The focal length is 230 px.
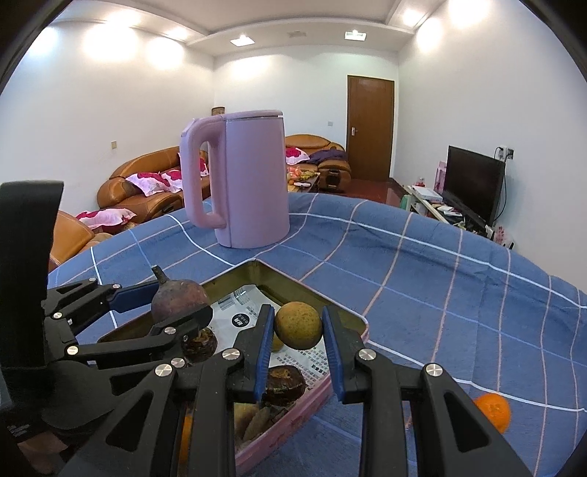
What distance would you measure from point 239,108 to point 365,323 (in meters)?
4.622

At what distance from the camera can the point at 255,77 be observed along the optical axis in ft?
10.777

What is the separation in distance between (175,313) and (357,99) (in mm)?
4404

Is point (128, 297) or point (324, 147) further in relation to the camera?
point (324, 147)

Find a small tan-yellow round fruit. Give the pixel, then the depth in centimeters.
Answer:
(298, 324), 10.7 centimeters

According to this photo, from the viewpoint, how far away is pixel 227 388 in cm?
6.2

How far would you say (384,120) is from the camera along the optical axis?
340.8 cm

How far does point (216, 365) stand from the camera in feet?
0.226

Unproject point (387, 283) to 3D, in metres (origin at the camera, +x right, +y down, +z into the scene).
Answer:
(0.120, 0.040, 0.275)

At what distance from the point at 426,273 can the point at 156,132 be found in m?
3.523

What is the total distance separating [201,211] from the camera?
0.291 metres

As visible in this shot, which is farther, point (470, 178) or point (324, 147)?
point (324, 147)

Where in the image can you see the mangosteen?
[180,299]

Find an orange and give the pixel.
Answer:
[493, 408]

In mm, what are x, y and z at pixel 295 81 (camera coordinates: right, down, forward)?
(-5, -3133, 3256)

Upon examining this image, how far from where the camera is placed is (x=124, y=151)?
6.491ft

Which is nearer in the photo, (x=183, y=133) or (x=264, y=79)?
(x=183, y=133)

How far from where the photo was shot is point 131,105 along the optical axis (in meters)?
1.834

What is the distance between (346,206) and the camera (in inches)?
14.62

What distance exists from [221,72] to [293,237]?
15.765 feet
